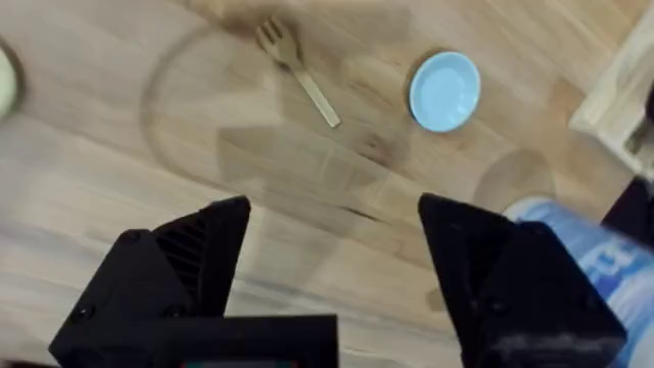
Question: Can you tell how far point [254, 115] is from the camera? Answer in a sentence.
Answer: The depth is 34.8 centimetres.

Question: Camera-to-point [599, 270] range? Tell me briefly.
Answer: 35.6 centimetres, roughly.

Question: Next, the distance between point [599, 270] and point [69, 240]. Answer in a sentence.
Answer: I get 49.5 centimetres.

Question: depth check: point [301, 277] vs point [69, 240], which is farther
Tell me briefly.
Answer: Farther: point [301, 277]

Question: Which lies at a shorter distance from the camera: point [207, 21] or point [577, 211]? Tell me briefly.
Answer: Point [207, 21].

